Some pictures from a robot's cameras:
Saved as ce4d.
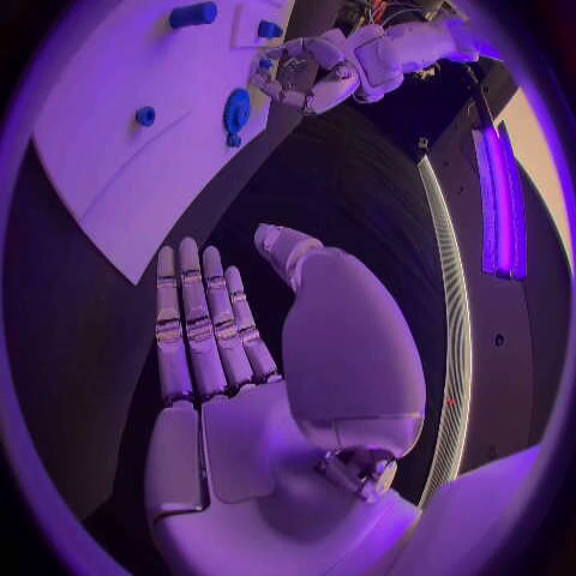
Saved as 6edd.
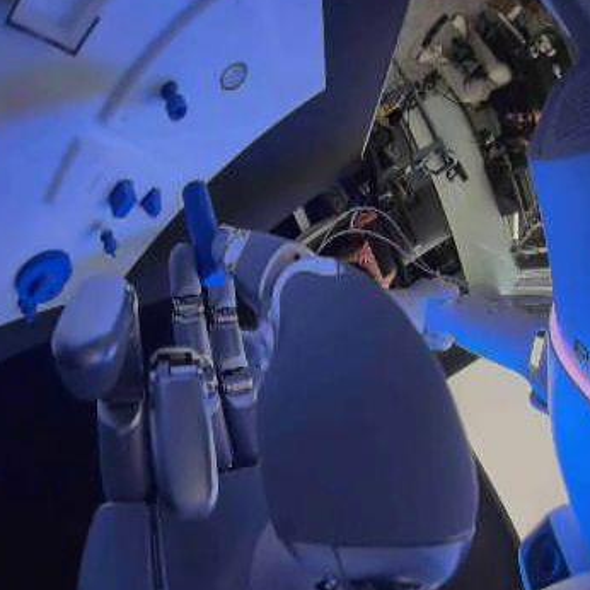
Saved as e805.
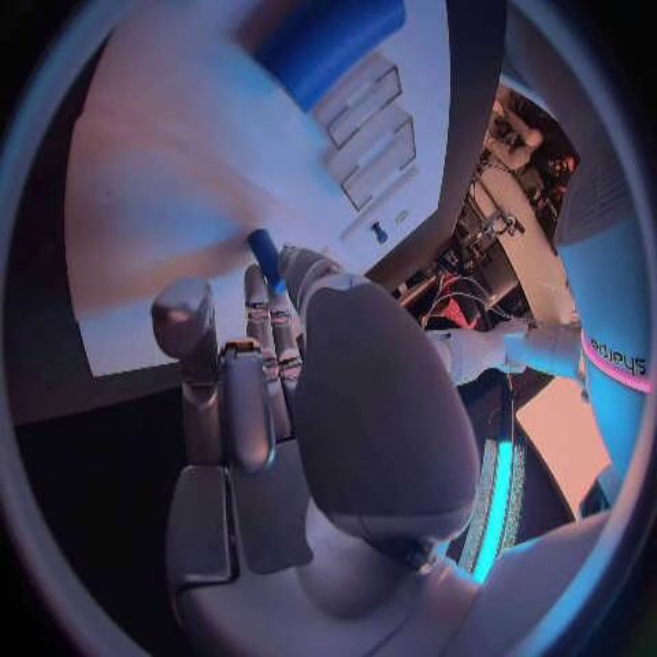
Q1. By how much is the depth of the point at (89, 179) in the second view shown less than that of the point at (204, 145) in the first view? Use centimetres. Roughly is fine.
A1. 5 centimeters

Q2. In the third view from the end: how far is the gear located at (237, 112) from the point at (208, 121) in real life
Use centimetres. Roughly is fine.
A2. Roughly 5 centimeters

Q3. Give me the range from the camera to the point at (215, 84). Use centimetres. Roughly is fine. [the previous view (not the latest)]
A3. Roughly 14 centimeters

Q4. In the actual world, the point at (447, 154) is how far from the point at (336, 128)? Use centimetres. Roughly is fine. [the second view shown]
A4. Roughly 133 centimeters

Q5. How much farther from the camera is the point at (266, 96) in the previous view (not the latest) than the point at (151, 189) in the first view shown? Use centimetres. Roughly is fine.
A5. 6 centimeters

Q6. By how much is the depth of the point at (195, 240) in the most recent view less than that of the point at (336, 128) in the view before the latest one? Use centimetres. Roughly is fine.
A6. 24 centimeters

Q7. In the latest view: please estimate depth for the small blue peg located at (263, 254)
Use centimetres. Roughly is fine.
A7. Roughly 12 centimeters

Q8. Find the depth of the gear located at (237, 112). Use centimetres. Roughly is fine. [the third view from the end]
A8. Roughly 18 centimeters

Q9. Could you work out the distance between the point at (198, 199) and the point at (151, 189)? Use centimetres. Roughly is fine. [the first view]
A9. Roughly 12 centimeters

